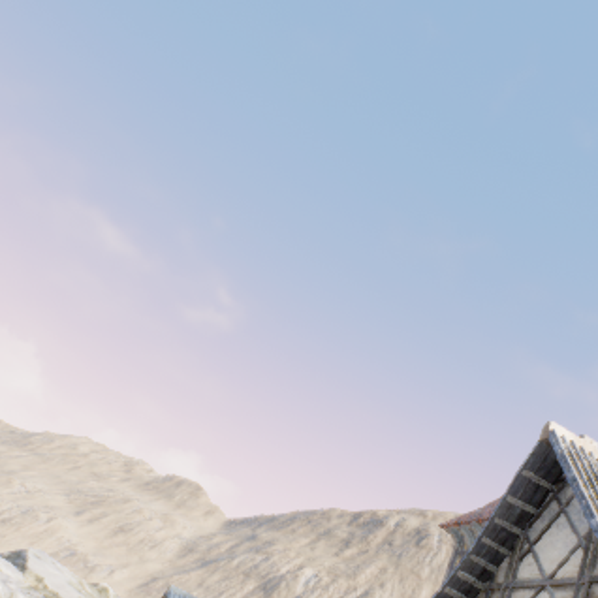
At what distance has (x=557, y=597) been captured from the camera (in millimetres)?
7289

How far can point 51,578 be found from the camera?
39129mm

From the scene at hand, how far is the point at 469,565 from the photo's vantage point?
913cm

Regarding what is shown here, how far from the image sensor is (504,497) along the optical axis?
898cm

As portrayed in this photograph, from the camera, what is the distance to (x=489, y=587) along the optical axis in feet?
29.3

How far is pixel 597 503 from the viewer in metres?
7.12

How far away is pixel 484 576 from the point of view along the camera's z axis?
914 centimetres

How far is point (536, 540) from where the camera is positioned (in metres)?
8.48

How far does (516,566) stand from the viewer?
28.1 ft
